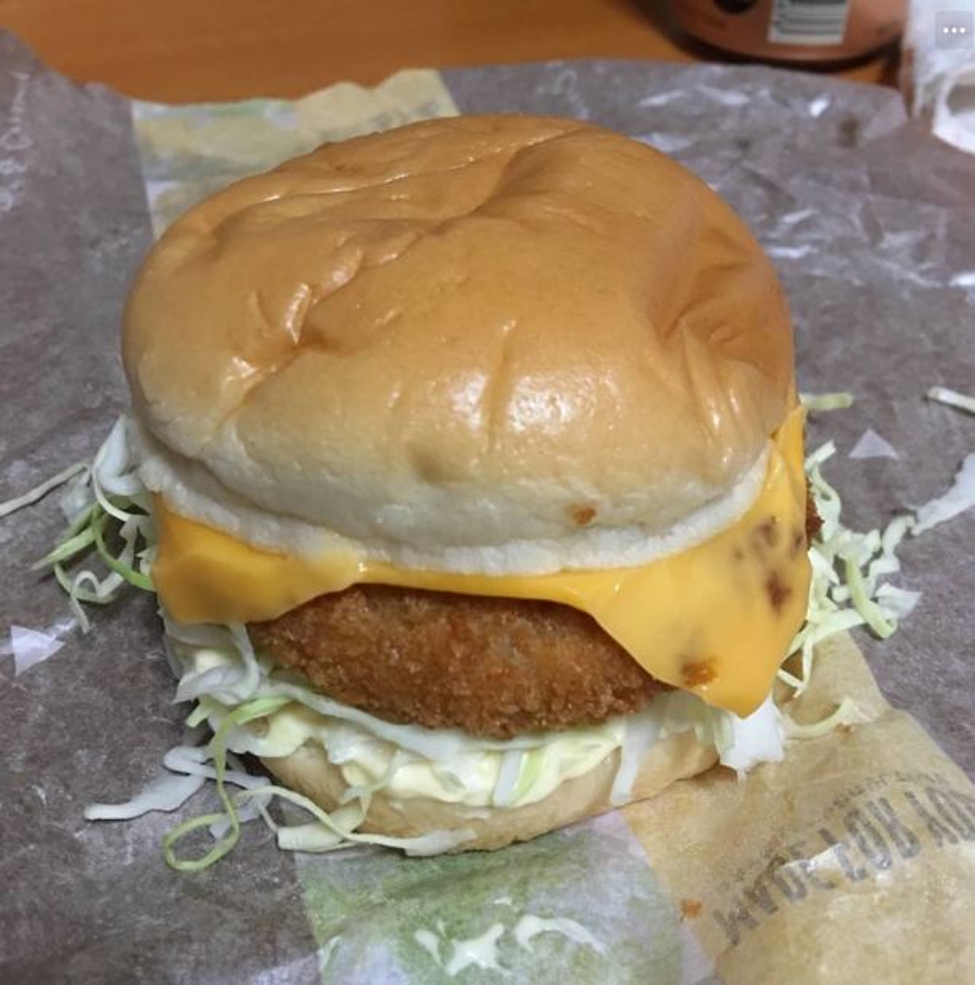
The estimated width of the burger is 98 mm.
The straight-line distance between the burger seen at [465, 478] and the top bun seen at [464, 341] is 19 mm.
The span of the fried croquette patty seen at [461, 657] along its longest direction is 83 mm.
